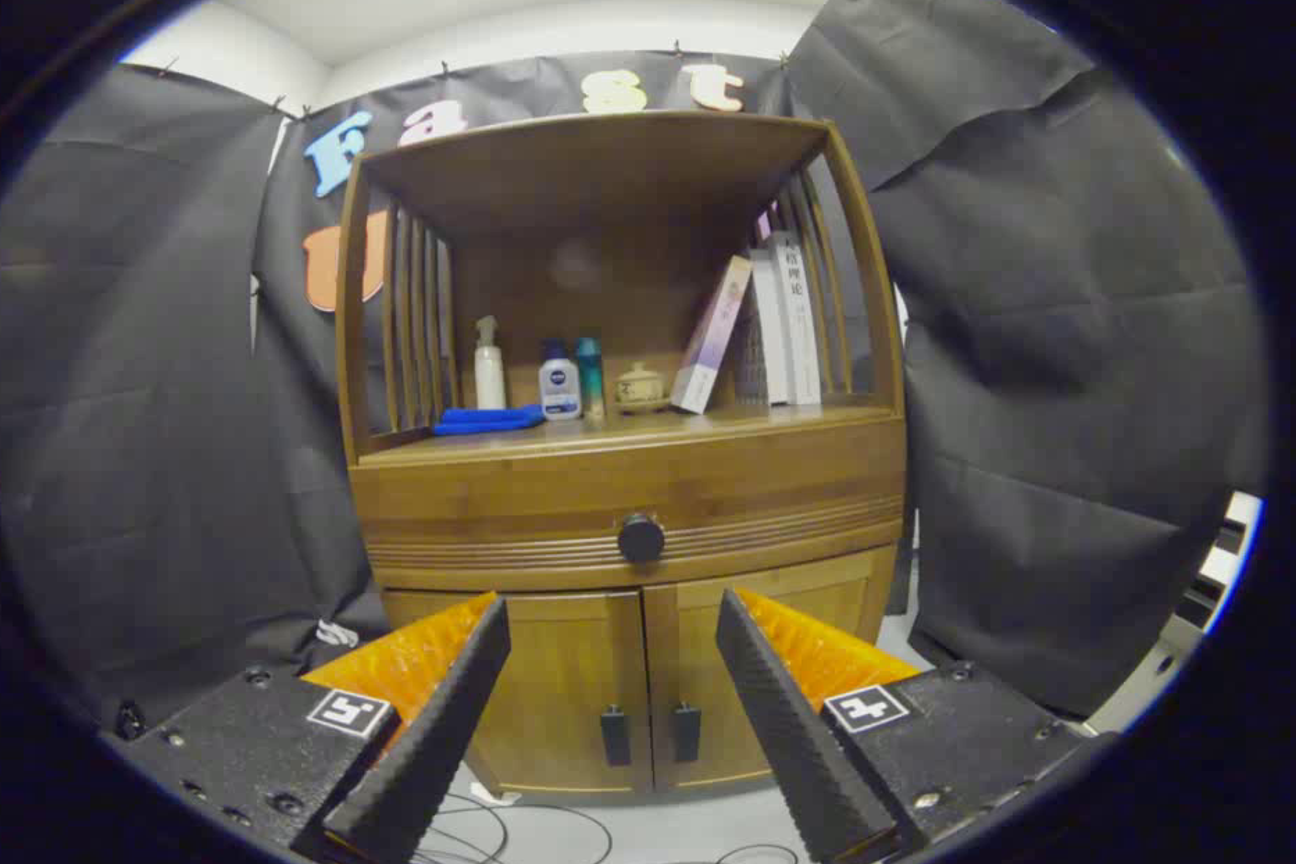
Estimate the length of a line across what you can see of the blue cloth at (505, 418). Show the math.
Actual size ≈ 15.1 cm
Endpoints: (437, 422), (543, 417)
Size in pixels = √((543 − 437)² + (422 − 417)²) = 106 px
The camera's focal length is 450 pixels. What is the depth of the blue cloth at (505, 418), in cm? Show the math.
Depth = focal length × actual size ÷ size in pixels = 450 × 15.1 ÷ 106 = 64.1 cm
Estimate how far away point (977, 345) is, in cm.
68.3
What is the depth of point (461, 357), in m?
0.741
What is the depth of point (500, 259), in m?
0.731
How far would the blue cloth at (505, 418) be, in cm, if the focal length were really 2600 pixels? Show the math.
Depth = focal length × actual size ÷ size in pixels = 2600 × 15.1 ÷ 106 = 370.4 cm
